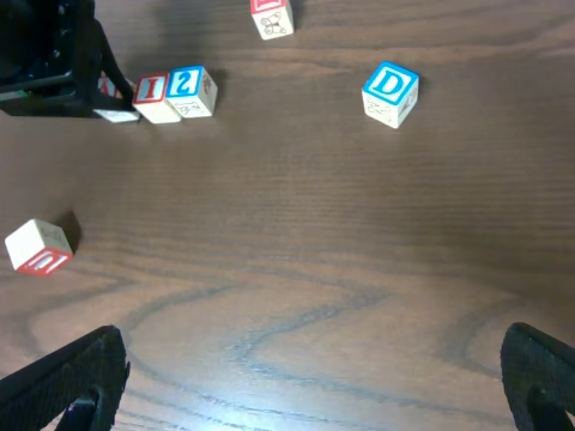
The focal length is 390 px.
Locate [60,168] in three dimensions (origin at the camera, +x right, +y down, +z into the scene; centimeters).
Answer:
(-20.7, -4.3, 36.5)

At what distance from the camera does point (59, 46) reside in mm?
247

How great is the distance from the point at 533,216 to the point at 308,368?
17.8cm

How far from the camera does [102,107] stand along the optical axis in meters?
0.304

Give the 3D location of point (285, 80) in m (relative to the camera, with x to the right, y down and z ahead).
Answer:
(-0.001, -0.115, 0.331)

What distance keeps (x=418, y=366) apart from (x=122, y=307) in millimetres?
219

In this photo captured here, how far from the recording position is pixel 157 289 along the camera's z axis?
300 millimetres

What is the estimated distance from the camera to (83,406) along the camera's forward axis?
88 mm

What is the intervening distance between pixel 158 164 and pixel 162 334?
14.1 cm

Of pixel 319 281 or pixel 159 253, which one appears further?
pixel 159 253

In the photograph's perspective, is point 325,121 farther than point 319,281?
Yes

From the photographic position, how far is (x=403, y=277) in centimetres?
25.5

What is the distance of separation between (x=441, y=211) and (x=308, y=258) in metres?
0.098

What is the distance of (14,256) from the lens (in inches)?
12.08

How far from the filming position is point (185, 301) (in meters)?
0.291

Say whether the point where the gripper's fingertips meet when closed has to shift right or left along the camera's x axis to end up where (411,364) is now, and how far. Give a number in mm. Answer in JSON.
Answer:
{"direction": "right", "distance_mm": 73}

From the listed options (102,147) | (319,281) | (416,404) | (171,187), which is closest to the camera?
(416,404)

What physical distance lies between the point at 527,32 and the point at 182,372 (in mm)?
359

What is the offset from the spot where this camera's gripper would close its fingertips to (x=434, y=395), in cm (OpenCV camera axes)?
(8.4, 7.4, 13.4)

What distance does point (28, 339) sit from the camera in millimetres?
317

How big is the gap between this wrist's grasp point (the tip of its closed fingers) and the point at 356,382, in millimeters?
169

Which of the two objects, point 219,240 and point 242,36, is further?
point 242,36

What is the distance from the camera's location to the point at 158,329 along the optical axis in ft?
0.950

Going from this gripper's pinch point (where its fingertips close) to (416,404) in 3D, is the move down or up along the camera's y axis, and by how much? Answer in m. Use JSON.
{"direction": "down", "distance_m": 0.080}

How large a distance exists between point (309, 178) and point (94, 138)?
212 millimetres

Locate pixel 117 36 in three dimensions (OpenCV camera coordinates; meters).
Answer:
(-0.172, -0.183, 0.403)

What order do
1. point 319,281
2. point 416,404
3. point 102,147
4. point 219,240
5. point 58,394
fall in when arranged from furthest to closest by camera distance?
point 102,147, point 219,240, point 319,281, point 416,404, point 58,394
